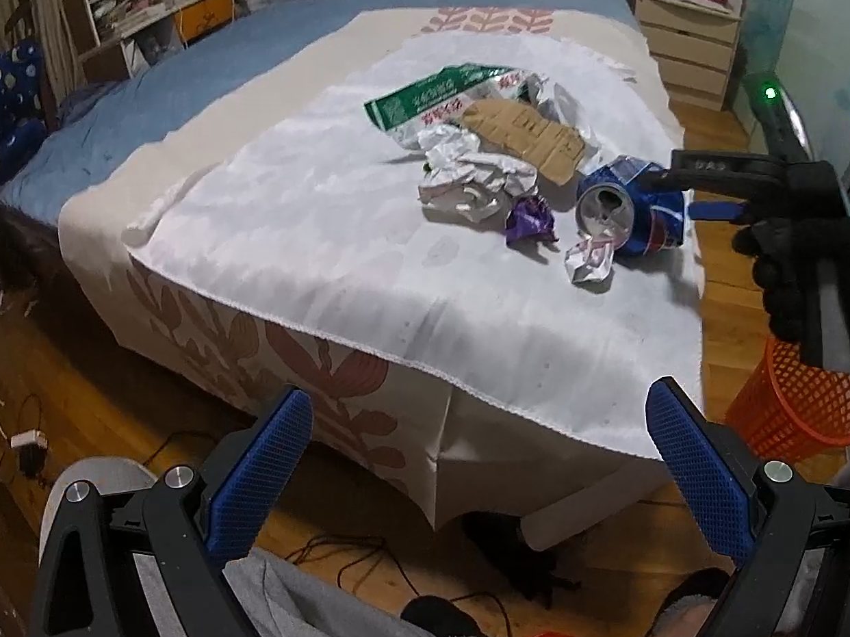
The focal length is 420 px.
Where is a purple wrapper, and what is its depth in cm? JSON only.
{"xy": [528, 223], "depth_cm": 30.5}
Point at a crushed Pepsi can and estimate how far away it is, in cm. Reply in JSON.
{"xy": [634, 209], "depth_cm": 30.2}
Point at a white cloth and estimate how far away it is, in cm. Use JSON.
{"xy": [312, 219], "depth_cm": 34.5}
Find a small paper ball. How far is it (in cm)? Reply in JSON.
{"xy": [588, 264], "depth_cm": 29.6}
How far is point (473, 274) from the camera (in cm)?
29.3
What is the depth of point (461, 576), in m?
0.566
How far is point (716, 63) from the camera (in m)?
1.566
